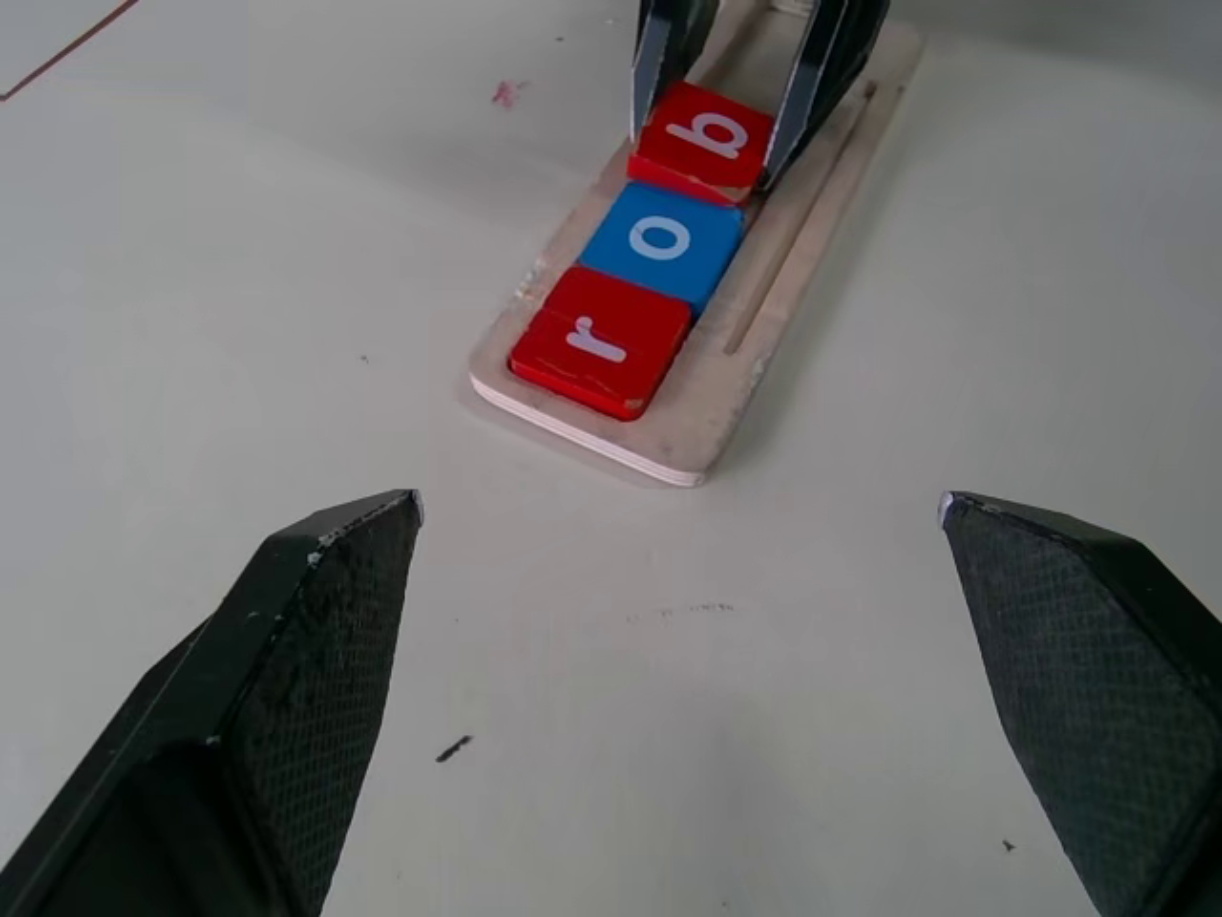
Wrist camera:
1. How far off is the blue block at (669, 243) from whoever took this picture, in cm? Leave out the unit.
18.1
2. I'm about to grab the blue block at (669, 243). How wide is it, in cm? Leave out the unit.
3.1
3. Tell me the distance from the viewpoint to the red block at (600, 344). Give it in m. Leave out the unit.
0.168
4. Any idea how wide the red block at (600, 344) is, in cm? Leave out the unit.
3.2
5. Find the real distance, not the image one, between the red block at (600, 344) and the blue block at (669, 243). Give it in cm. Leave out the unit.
3.4
